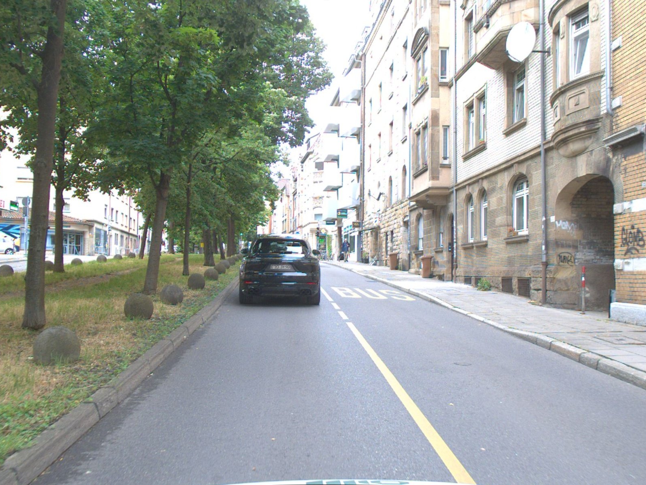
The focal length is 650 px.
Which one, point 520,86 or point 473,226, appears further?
point 473,226

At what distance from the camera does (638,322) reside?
12463mm

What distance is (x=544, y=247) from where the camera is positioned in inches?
672

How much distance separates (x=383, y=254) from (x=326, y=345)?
32.5 metres

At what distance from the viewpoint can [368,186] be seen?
48974 millimetres

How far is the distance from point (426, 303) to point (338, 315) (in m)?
4.58

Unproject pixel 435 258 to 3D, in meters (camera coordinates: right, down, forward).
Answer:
(4.92, 0.67, 28.49)

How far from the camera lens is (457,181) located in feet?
82.2

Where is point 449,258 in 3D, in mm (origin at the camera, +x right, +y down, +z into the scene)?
(5154, 613, 26426)

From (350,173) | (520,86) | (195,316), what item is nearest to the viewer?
(195,316)

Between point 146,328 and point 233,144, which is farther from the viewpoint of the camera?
point 233,144

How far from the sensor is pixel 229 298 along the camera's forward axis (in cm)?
1707

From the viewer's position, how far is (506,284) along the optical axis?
19768 millimetres

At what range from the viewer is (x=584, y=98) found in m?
14.5

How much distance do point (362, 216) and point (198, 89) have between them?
38.6 m

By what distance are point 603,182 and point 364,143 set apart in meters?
35.1

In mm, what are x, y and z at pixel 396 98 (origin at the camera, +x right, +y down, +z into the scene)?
(4424, -8232, 39076)

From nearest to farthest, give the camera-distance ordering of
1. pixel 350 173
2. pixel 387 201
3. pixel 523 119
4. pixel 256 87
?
pixel 256 87
pixel 523 119
pixel 387 201
pixel 350 173

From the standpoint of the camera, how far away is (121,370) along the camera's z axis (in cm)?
671

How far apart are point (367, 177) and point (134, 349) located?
42.5 m

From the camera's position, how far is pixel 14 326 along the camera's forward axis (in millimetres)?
9687

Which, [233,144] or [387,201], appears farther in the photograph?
[387,201]

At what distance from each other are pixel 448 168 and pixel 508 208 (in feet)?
21.4
